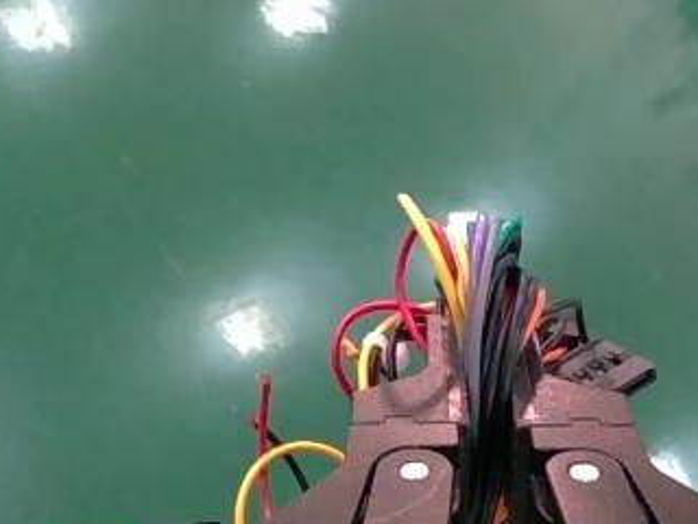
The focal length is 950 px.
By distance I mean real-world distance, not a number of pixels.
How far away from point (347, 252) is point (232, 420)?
0.469 m

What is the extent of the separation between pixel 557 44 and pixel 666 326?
983mm

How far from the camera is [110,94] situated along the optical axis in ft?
5.598

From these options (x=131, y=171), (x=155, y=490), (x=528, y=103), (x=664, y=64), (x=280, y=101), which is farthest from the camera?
(x=664, y=64)

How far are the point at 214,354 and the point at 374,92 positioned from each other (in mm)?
858

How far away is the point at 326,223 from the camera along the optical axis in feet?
5.944

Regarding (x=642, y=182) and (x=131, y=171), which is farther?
(x=642, y=182)

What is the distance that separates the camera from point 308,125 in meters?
1.951

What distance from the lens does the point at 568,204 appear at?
2235 millimetres

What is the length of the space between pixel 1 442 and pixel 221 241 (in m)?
0.538

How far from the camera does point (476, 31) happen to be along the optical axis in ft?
8.300

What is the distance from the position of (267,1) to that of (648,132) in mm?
1197

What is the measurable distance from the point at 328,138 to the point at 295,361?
0.563 meters

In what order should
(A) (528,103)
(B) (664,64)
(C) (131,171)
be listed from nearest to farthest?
1. (C) (131,171)
2. (A) (528,103)
3. (B) (664,64)

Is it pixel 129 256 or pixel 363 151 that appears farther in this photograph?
pixel 363 151

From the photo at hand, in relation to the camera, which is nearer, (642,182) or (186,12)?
(186,12)

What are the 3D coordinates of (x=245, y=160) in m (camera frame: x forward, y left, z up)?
(1.791, 0.187, 0.184)

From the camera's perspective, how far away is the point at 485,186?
83.81 inches

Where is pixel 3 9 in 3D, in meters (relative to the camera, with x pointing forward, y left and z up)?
(1.696, 0.583, 0.424)

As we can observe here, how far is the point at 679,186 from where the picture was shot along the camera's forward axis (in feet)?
8.512

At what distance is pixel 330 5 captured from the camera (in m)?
2.240

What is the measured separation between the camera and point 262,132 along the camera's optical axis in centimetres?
186.3

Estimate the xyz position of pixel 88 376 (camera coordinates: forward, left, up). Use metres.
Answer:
(1.361, 0.365, -0.163)
